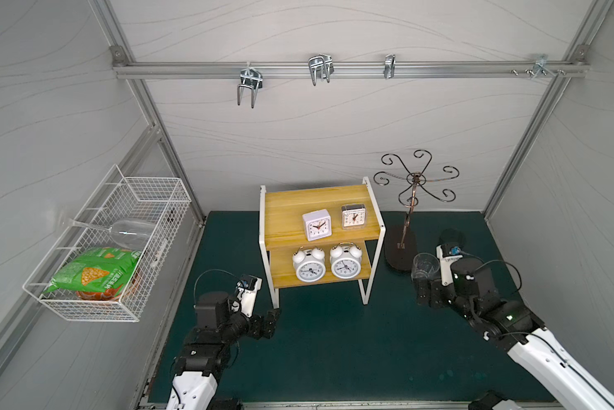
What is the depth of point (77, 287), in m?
0.535
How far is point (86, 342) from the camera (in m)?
0.677
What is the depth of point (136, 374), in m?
0.828
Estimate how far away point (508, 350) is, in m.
0.515
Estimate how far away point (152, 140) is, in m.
0.896
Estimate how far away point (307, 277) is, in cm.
82.5
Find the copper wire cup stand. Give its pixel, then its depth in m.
(400, 240), 1.092 m
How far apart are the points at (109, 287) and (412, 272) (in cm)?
84.0
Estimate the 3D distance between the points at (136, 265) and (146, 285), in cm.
5.7
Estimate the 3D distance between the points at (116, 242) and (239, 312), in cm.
30.1
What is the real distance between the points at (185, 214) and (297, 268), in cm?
32.9
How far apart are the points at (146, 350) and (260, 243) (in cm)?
56.9
